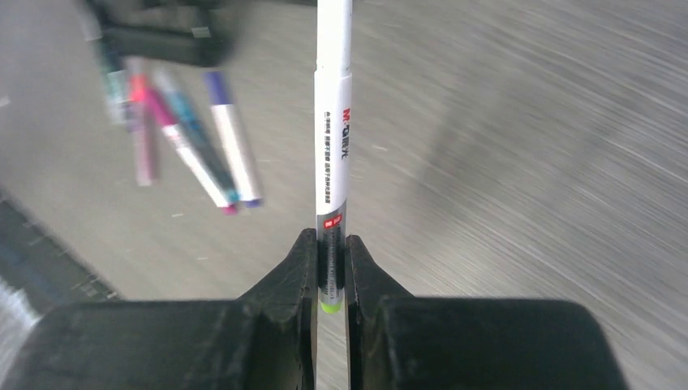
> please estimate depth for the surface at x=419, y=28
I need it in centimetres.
25.3 cm
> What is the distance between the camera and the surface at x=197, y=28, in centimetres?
29.9 cm
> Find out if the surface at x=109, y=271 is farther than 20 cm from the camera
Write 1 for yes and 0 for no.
1
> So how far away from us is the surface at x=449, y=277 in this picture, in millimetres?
272 mm
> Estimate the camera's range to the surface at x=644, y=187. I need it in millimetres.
224 mm
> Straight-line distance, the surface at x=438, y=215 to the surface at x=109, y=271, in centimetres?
35.7 cm
